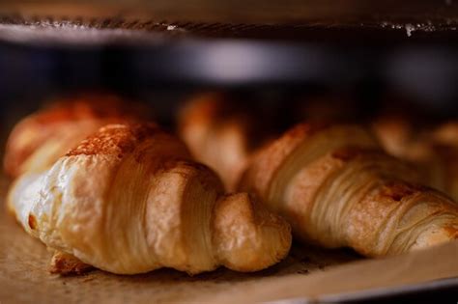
(1) I need the width of the baked pastry @ x=145, y=208. No need to be exact. Write numbers in words.
Solution: Seven centimetres
(2) how far away is the baked pastry @ x=145, y=208 from the camera in this shot
No need to be exact. Write numbers in words.
Solution: Forty-three centimetres
